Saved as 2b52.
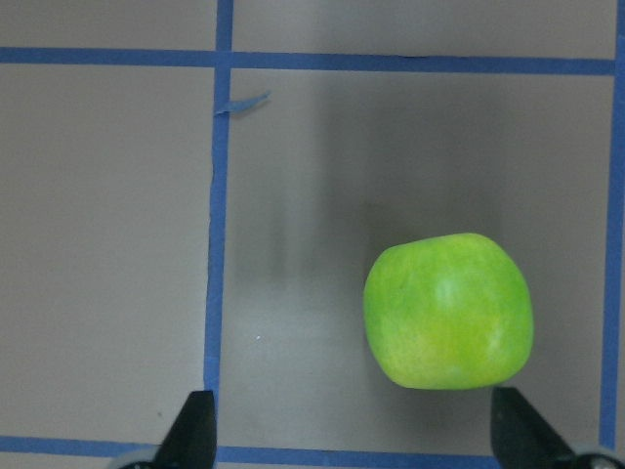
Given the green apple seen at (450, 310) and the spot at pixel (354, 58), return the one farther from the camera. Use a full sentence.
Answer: Looking at the green apple seen at (450, 310) and the spot at pixel (354, 58), the one further back is the spot at pixel (354, 58).
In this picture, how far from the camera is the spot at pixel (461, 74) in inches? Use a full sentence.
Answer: The range from the camera to the spot at pixel (461, 74) is 11 inches.
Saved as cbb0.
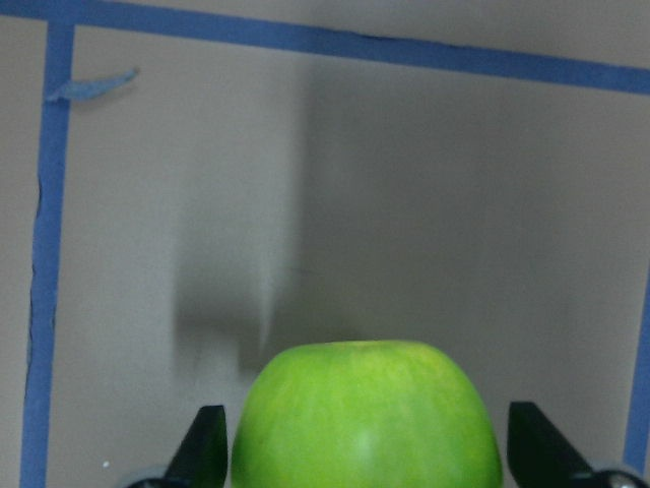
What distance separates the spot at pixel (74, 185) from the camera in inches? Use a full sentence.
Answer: Along the camera's viewing axis, the spot at pixel (74, 185) is 7 inches out.
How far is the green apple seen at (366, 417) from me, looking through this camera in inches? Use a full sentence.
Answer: From the look of it, the green apple seen at (366, 417) is 5 inches from the camera.
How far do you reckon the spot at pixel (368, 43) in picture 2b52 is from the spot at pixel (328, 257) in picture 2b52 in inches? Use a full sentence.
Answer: Measured point to point, the spot at pixel (368, 43) in picture 2b52 and the spot at pixel (328, 257) in picture 2b52 are 5 inches apart.
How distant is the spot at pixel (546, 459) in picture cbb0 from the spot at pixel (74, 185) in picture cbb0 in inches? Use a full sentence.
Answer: The vector from the spot at pixel (74, 185) in picture cbb0 to the spot at pixel (546, 459) in picture cbb0 has a length of 7 inches.
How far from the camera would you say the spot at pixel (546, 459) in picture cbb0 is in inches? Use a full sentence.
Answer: The camera depth at the spot at pixel (546, 459) in picture cbb0 is 5 inches.
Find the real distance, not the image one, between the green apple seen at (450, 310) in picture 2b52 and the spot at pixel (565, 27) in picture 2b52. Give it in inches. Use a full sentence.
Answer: The vector from the green apple seen at (450, 310) in picture 2b52 to the spot at pixel (565, 27) in picture 2b52 has a length of 8 inches.
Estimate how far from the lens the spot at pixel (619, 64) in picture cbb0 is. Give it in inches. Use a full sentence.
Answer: Relative to the camera, the spot at pixel (619, 64) in picture cbb0 sits at a depth of 7 inches.
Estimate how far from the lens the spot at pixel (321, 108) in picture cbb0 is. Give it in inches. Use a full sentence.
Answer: The camera depth at the spot at pixel (321, 108) in picture cbb0 is 7 inches.
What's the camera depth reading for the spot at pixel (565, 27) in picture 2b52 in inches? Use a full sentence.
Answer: The camera depth at the spot at pixel (565, 27) in picture 2b52 is 11 inches.
